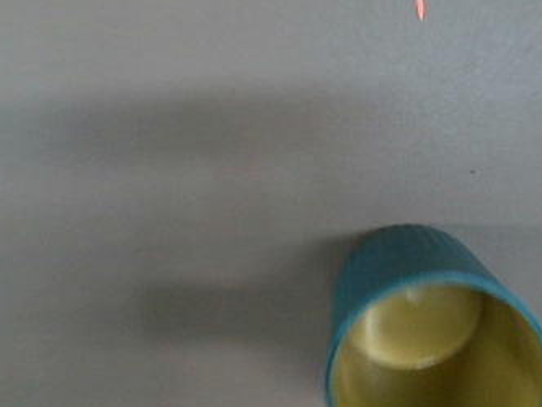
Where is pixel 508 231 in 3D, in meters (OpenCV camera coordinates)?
(0.113, 0.013, 0.295)

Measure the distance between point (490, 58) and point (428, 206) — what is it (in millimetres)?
73

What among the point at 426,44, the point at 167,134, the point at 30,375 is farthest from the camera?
the point at 30,375

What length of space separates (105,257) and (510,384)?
200mm

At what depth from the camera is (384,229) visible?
299mm

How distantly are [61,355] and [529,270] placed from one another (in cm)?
24.1

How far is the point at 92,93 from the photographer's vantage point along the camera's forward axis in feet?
1.005

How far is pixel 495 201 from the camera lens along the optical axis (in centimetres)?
29.3

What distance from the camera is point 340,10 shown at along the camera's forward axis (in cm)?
28.7

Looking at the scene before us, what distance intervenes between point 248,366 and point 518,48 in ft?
0.657

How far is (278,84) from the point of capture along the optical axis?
296 mm

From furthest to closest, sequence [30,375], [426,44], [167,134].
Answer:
1. [30,375]
2. [167,134]
3. [426,44]

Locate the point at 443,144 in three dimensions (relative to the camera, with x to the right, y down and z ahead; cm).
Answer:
(8.0, -2.7, 29.2)

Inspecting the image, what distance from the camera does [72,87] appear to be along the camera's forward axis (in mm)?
307

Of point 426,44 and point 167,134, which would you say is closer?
point 426,44

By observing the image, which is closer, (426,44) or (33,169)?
(426,44)

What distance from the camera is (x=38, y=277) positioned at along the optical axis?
0.325 m

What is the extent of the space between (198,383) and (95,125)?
13.9cm

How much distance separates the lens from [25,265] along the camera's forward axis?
1.065ft

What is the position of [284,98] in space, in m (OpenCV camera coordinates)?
(0.007, -0.048, 0.297)

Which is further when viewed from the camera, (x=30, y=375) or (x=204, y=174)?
(x=30, y=375)

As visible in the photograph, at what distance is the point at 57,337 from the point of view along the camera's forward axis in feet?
1.081

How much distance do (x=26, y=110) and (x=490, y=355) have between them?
0.247m
